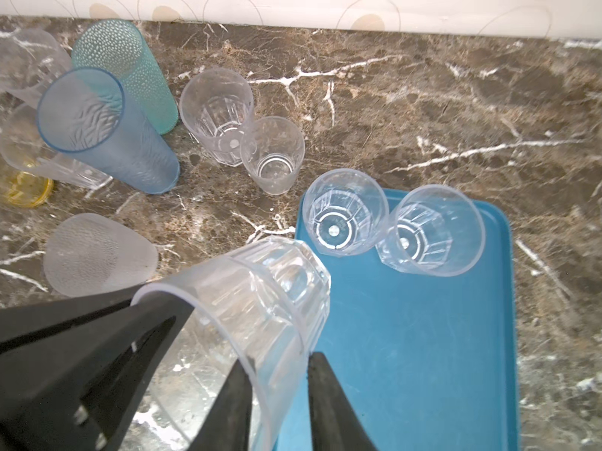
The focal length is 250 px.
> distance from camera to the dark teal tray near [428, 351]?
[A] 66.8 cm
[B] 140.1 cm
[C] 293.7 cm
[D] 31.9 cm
D
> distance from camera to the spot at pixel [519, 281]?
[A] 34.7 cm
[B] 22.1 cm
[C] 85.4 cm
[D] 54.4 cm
A
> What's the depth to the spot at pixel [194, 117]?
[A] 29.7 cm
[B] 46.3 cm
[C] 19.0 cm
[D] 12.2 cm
A
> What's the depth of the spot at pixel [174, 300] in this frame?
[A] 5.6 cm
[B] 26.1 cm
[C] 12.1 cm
C
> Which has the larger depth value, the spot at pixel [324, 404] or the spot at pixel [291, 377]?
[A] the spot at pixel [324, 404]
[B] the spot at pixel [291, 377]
B
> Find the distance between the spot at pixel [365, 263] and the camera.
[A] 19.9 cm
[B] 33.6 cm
B
